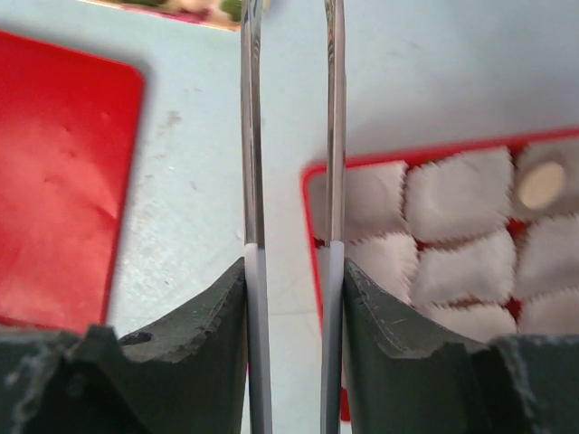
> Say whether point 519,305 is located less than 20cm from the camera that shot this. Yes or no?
no
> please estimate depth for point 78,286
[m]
0.341m from the camera.
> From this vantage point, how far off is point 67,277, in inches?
About 13.4in.
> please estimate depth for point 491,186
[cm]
Roughly 30.5cm from the viewpoint.
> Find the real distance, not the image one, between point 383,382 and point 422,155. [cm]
approx 25.8cm
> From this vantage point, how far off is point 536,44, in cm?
Around 30.1cm.
